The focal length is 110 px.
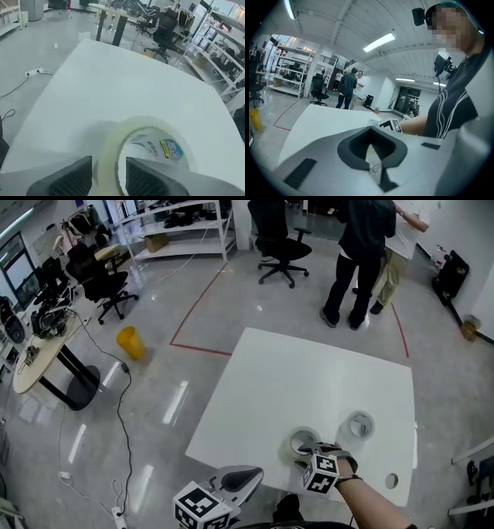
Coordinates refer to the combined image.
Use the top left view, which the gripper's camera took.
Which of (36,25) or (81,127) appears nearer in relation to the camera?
(81,127)

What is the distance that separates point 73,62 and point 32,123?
0.476 ft

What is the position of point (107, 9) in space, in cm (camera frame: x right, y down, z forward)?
(-17.7, -120.1, 125.3)

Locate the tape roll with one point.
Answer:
(169, 151)

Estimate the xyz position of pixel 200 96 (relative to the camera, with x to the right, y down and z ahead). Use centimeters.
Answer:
(23.6, -0.5, 29.7)

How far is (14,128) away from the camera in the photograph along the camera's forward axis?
0.645m

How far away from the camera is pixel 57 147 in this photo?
0.346 feet

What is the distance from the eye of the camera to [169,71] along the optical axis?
308mm

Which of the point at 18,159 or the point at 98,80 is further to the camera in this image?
the point at 98,80

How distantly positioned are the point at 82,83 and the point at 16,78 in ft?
4.607

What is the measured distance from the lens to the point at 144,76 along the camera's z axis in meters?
0.251

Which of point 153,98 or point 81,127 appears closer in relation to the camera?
point 81,127

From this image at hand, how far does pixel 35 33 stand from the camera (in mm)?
1685

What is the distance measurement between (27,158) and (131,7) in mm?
1734

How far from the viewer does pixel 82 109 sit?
0.487ft

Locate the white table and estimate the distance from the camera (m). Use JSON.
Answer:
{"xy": [127, 72], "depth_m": 0.240}

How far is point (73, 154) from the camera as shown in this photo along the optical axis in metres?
0.107

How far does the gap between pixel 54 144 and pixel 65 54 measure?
5.638ft

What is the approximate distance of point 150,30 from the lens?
11.902 ft
